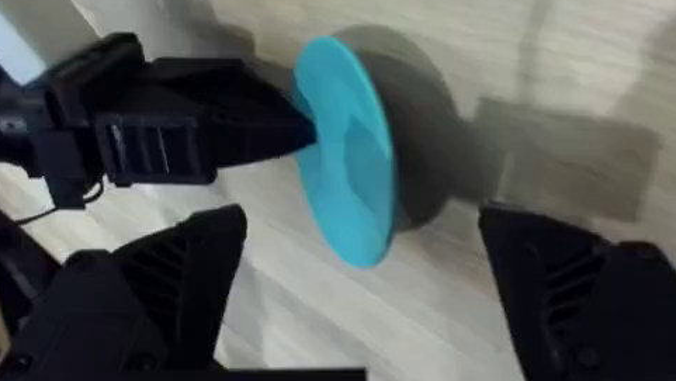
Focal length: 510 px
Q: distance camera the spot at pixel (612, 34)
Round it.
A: Approx. 0.18 m
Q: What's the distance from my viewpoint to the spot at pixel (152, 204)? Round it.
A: Approx. 0.46 m
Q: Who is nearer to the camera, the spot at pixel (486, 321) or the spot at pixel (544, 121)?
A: The spot at pixel (544, 121)
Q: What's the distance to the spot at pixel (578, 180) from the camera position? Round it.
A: Approx. 0.21 m
